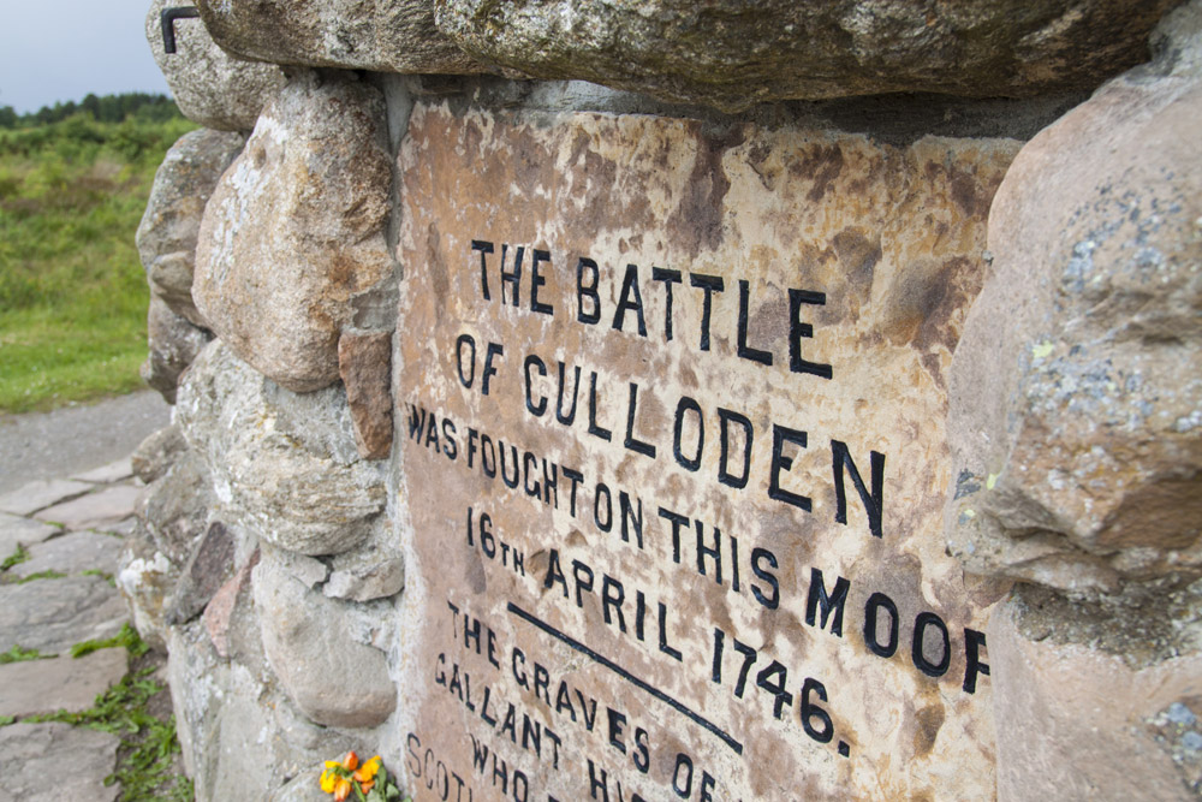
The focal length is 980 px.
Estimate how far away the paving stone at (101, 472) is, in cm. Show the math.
Edges: (71, 478), (131, 459)
Actual size ~ 27.6 cm
Apparent size = sqrt((131 - 71)**2 + (478 - 459)**2) = 63 px
Distance from the camera = focal length * actual size / apparent size = 980 * 27.6 / 63 = 429.3 cm
